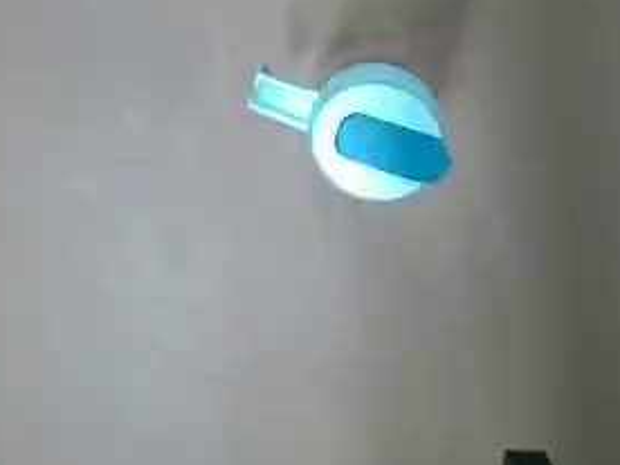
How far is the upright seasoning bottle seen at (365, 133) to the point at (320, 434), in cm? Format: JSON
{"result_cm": 32}

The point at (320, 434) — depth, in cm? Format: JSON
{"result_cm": 65}

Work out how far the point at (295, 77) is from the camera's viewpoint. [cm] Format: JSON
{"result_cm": 59}

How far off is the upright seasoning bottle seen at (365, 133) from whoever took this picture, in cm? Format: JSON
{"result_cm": 40}

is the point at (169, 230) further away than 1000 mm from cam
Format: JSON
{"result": false}

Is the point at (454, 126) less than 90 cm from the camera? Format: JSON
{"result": true}

